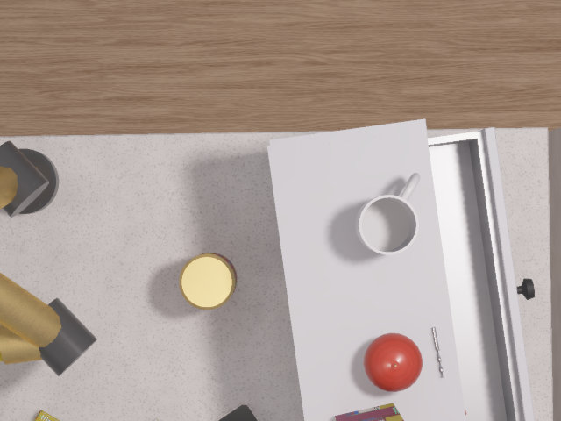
The distance between the lens and the can located at x=208, y=281 is 1.99 meters.
Seen from the camera, of the mug located at x=389, y=221 and the point at x=286, y=119 the further one is the point at x=286, y=119.
Ranking the point at x=431, y=332 and the point at x=557, y=336 by depth, the farther comes out as the point at x=557, y=336.
